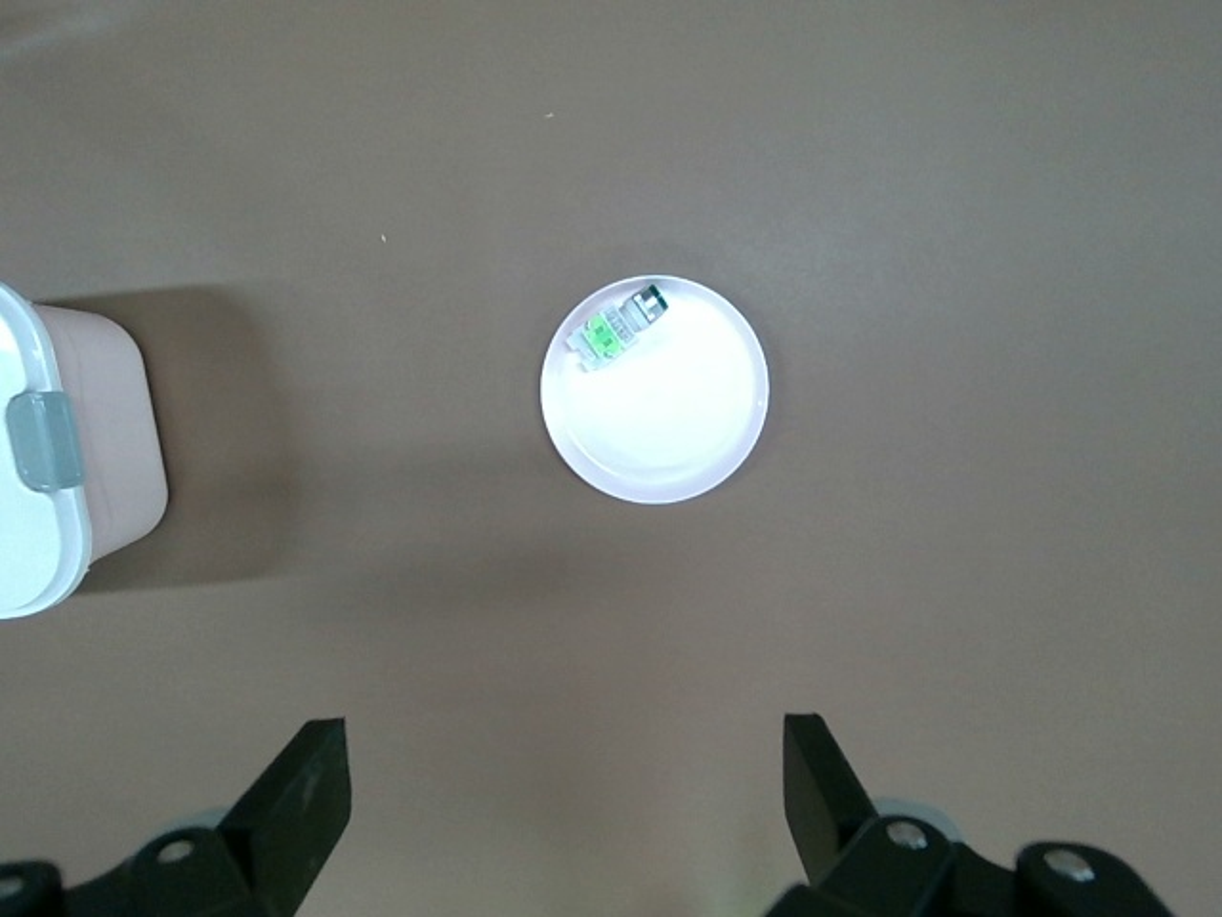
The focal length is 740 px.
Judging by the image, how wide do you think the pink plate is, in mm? 186
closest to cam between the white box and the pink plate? white box
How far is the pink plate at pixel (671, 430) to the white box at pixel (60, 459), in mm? 437
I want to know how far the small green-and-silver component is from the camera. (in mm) 581
